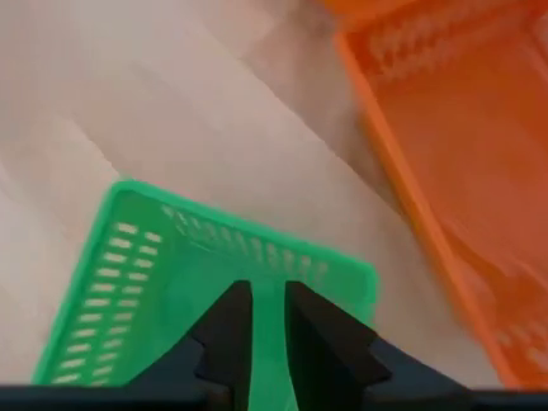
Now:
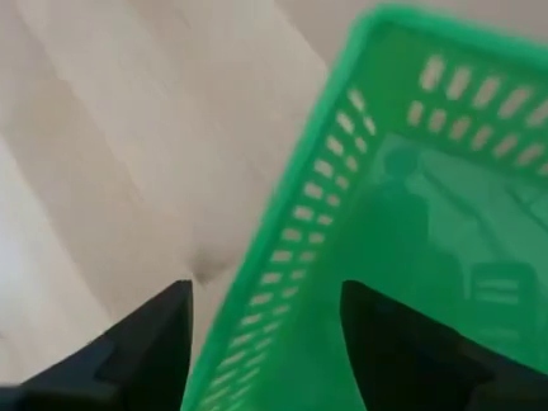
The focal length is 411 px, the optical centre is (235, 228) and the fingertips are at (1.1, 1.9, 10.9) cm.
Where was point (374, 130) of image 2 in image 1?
[160, 237]
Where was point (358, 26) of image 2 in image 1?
[110, 192]
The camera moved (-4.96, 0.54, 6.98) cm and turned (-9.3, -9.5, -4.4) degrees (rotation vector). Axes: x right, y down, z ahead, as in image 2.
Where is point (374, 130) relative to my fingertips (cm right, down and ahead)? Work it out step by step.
Same point in image 1: (160, 237)
Lens distortion: small
Corrected for the turn = (160, 237) rotated by (9.3, 9.5, 4.4) degrees = (231, 167)
Disparity in x = 231 − 374 = -143 px
Pixels from centre = 231 − 235 = -4 px
Depth = (focal length × move right − pixels from centre × move ahead) ÷ disparity = (411 × (-4.96) − (-4) × 6.98) ÷ (-143) = (-2038.56 − (-27.92)) ÷ (-143) = -2010.64 ÷ (-143) = 14.1 cm
Right of the camera = (x − centre x) × depth ÷ focal length = (374 − 235) × 14.1 ÷ 411 = 4.8 cm
Down from the camera = (y − centre y) × depth ÷ focal length = (130 − 228) × 14.1 ÷ 411 = -3.4 cm
Offset = (right, down, depth) − fingertips = (4.8, -3.4, 14.1) − (1.1, 1.9, 10.9) = (3.7, -5.3, 3.2) cm
Would closing now pinch that exact spot? no
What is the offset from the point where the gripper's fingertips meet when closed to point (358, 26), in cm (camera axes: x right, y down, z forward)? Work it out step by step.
Same point in image 1: (110, 192)
Lens distortion: small
Corrected for the turn = (110, 192) rotated by (9.3, 9.5, 4.4) degrees = (185, 119)
Disparity in x = 185 − 358 = -173 px
Pixels from centre = 185 − 235 = -50 px
Depth = (focal length × move right − pixels from centre × move ahead) ÷ disparity = (411 × (-4.96) − (-50) × 6.98) ÷ (-173) = (-2038.56 − (-349)) ÷ (-173) = -1689.56 ÷ (-173) = 9.8 cm
Right of the camera = (x − centre x) × depth ÷ focal length = (358 − 235) × 9.8 ÷ 411 = 2.9 cm
Down from the camera = (y − centre y) × depth ÷ focal length = (26 − 228) × 9.8 ÷ 411 = -4.8 cm
Offset = (right, down, depth) − fingertips = (2.9, -4.8, 9.8) − (1.1, 1.9, 10.9) = (1.8, -6.7, -1.1) cm
Would closing now pinch that exact spot? no
